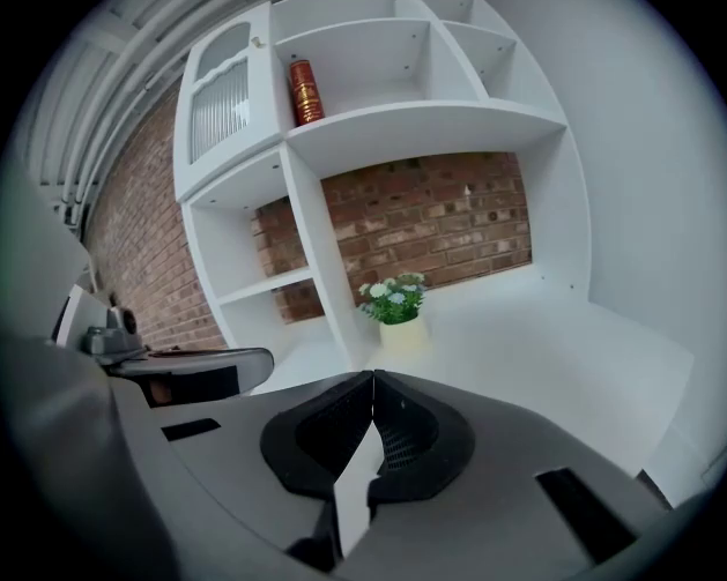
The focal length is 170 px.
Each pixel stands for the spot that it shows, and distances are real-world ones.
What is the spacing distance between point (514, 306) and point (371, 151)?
0.591m

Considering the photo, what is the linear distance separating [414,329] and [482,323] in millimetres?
197

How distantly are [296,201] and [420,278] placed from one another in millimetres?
339

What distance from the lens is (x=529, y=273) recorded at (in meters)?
0.483

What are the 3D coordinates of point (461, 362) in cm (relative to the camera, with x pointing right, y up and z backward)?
(20.2, -14.9, -31.5)

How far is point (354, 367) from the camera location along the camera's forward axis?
14.26 inches

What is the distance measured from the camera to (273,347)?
1.636 feet

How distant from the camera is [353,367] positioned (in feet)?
1.168

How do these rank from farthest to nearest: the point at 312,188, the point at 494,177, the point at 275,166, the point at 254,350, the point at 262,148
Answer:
the point at 494,177, the point at 312,188, the point at 275,166, the point at 262,148, the point at 254,350

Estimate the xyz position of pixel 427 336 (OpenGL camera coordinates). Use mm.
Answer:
(160, -118, -418)

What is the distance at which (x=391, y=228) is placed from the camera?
0.561 meters

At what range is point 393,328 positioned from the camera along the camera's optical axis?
0.402 meters

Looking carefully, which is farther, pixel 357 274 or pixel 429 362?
pixel 357 274

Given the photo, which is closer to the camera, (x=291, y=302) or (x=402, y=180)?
(x=402, y=180)

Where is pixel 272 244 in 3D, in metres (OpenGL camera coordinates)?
(-0.339, 0.170, -0.597)

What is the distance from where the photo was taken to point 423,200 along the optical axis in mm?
527

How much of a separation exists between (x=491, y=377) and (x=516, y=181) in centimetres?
71.9

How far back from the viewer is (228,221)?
40.6cm

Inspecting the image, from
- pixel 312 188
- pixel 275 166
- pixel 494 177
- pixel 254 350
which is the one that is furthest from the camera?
pixel 494 177

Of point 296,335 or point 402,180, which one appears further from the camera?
point 296,335

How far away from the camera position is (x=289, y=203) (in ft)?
1.814

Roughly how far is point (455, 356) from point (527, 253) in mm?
598

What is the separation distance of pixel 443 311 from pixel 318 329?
421 mm
